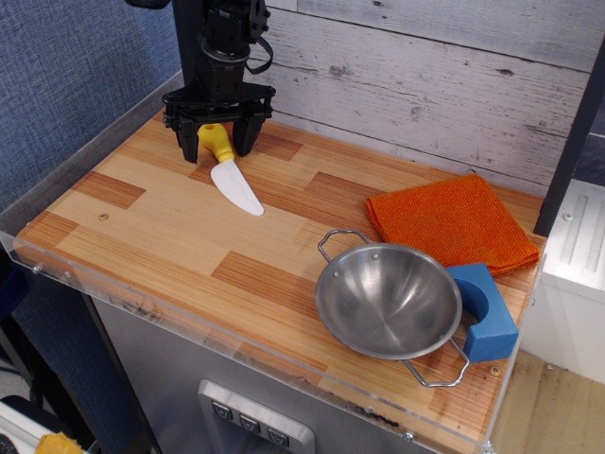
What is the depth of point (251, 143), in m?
0.545
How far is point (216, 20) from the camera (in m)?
0.448
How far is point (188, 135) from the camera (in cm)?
50.5
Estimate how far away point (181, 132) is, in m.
0.503
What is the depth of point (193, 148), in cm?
51.9
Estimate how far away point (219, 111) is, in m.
0.518
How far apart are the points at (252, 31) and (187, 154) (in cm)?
12.9
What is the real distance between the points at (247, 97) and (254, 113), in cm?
1.7
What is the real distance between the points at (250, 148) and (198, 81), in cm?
7.9
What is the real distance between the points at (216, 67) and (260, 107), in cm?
6.8
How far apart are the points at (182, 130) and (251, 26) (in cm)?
11.0
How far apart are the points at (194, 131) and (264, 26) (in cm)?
10.8
